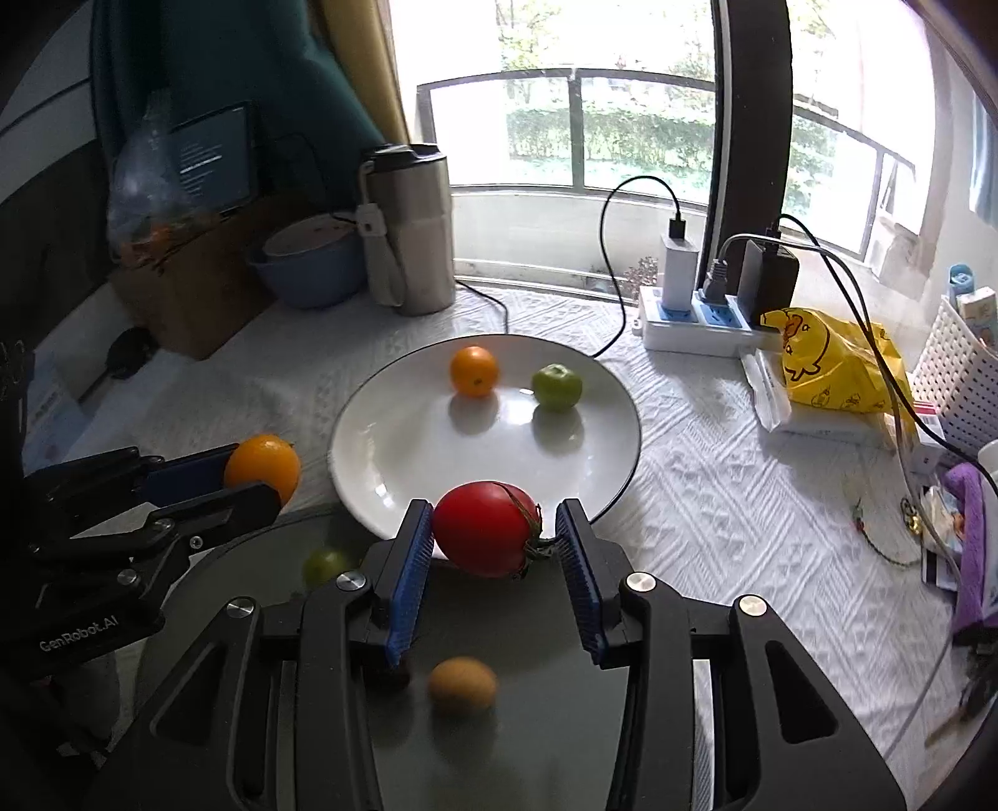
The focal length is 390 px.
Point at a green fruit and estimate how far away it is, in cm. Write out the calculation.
Pixel: (557, 387)
Edge pixels: (547, 366), (569, 410)
Size in the image = √((569 - 547)² + (410 - 366)²) = 49 px
Real size ≈ 3.0 cm
Distance = focal length · real size / size in the image = 390 · 3.0 / 49 = 23.9 cm
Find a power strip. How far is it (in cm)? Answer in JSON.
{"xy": [699, 325], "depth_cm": 27.2}
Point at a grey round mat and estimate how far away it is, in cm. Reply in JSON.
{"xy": [499, 737], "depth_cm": 11.6}
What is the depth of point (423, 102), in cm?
143.9
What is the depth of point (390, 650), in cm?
6.3
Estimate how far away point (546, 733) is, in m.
0.115
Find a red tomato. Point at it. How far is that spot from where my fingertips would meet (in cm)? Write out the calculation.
Where the fingertips would meet: at (496, 513), depth ≈ 12.9 cm
Red tomato: at (485, 528), depth ≈ 10.2 cm
Ahead = object depth - fingertip depth = 10.2 - 12.9 = -2.7 cm
Right of the fingertips ≈ -0.3 cm
Down from the fingertips ≈ -0.3 cm
Distance = √(ahead² + right² + down²) = √((-2.7)² + (-0.3)² + (-0.3)²) = 2.7 cm
